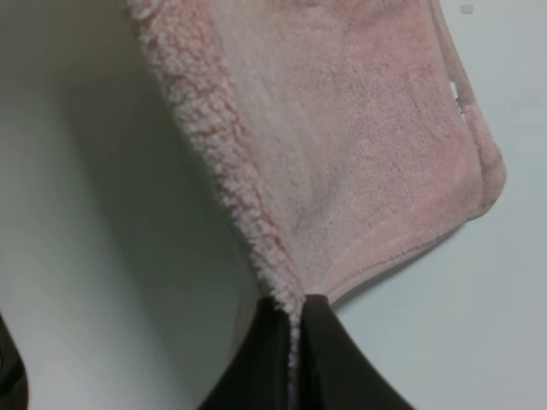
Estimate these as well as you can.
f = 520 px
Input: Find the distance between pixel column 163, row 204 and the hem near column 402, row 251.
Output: They're about 5.5 in apart.
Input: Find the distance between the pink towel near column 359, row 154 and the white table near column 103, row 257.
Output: They're about 5.9 in apart.
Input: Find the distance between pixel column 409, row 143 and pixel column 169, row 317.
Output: They're about 6.7 in apart.
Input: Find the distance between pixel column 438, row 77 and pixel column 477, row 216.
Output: They're about 3.6 in apart.
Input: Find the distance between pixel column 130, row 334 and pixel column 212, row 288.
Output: They're about 1.9 in apart.
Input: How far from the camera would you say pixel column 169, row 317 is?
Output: Roughly 11.0 in.
